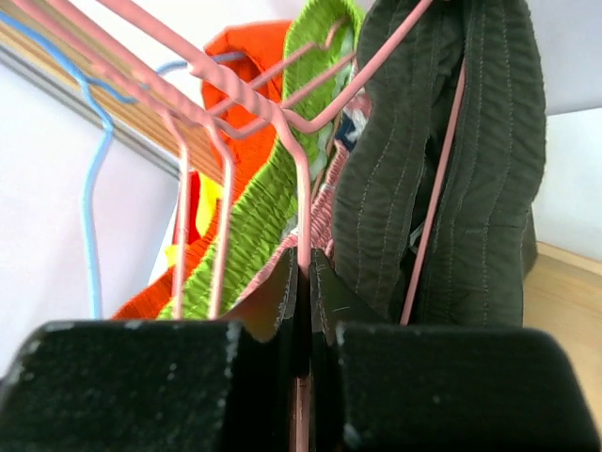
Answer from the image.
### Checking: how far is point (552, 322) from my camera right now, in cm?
~45.3 cm.

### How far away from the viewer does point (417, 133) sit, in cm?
~18.7 cm.

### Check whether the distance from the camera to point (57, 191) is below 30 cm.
No.

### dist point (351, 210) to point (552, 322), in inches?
~16.7 in.

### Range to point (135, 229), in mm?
~914 mm.

